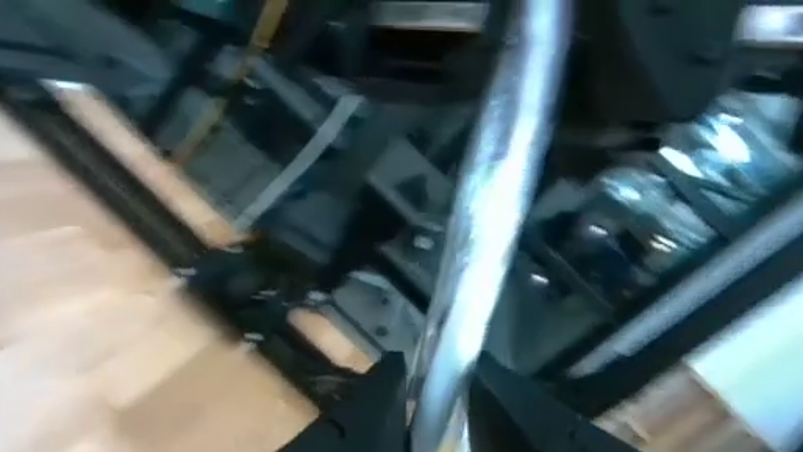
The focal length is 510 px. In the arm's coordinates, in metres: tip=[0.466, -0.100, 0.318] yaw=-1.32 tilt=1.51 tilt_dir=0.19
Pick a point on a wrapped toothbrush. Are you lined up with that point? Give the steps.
Wrapped toothbrush: at (483, 235)
Where the gripper would land if lowered straight down: below the picture
Offset right in the picture ~ -0.016 m
Offset up in the picture ~ 0.002 m
Picture right, in the arm's axes = (cos(yaw), sin(yaw)) = (cos(-1.32), sin(-1.32)) = (0.248, -0.969)
Picture up, in the arm's axes = (-sin(yaw), cos(yaw)) = (0.969, 0.248)
Move = offset right * picture right + offset up * picture up = -0.016 * (0.248, -0.969) + 0.002 * (0.969, 0.248) = (-0.002, 0.016) m
Goal = tip + move = (0.466, -0.100) + (-0.002, 0.016) = (0.464, -0.084) m
Distance to move = sqrt((-0.002)**2 + 0.016**2) = 0.016 m
Lined up (within 0.02 m)? 0.016 < 0.02, so yes
